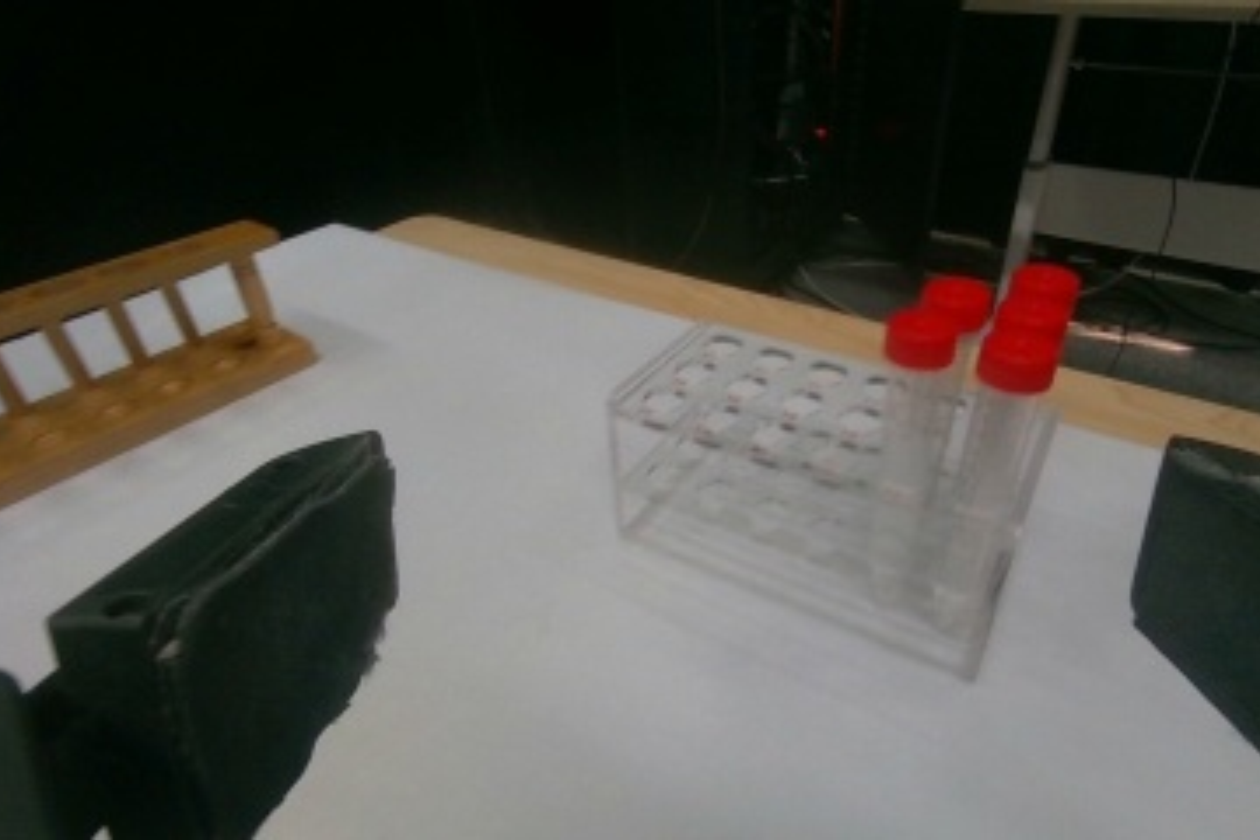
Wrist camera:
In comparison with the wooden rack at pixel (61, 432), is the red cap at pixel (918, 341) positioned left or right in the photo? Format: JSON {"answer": "right"}
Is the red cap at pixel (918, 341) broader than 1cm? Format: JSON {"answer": true}
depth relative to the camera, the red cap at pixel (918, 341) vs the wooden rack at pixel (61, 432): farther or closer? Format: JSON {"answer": "closer"}
